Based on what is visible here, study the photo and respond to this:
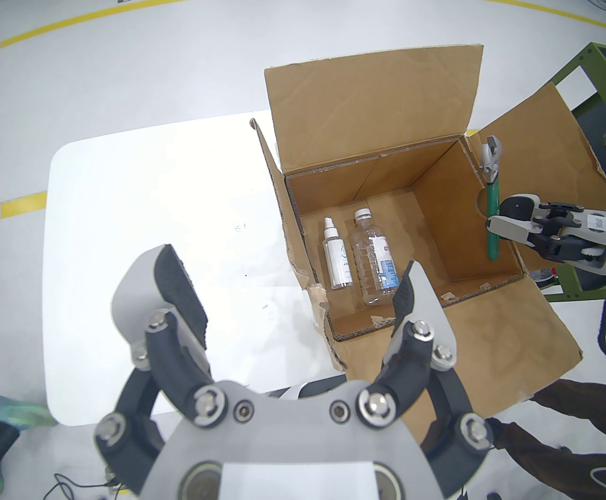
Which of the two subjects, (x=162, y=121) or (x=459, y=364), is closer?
(x=459, y=364)

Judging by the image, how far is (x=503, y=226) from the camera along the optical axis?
27.3cm

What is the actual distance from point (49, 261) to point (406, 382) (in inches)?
25.30

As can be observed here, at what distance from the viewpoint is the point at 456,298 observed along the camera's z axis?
29.9 cm

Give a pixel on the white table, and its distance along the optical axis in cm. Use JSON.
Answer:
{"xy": [166, 189], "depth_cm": 47.3}

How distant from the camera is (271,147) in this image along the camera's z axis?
0.51 m

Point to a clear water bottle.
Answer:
[374, 264]

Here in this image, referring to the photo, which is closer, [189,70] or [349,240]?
[349,240]

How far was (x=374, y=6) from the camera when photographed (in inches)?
59.00

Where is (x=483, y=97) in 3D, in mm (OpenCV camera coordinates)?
(1230, -1008, 1367)

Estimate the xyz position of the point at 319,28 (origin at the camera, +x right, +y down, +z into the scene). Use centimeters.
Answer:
(16.2, -147.8, 141.3)

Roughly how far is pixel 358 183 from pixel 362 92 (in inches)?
6.03

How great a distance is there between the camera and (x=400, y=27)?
146.2 cm

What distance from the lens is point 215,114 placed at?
123.1 centimetres

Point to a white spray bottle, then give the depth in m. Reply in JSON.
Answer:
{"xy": [338, 257], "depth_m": 0.416}

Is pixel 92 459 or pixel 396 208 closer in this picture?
pixel 396 208

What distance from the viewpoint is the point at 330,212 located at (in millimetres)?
472

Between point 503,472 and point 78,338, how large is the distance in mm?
1729

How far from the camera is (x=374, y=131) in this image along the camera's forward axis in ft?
1.02

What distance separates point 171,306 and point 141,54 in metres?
1.96
